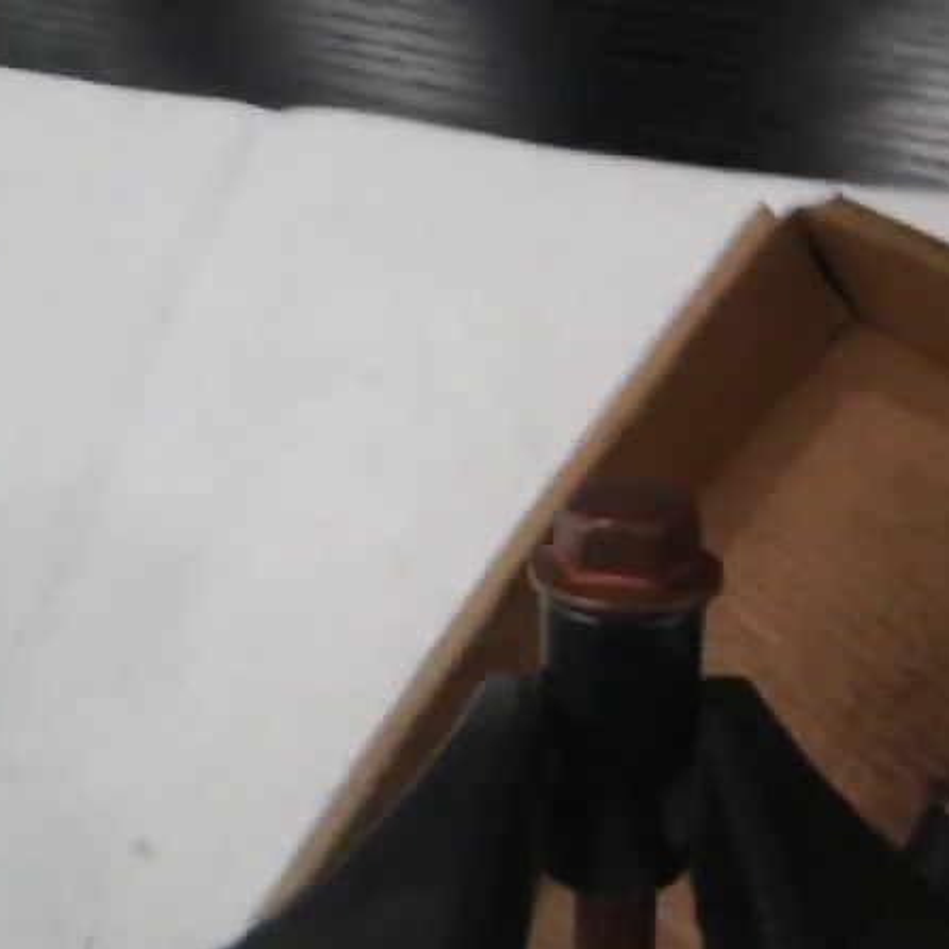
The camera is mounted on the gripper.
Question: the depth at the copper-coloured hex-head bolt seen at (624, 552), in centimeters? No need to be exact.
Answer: about 10 cm

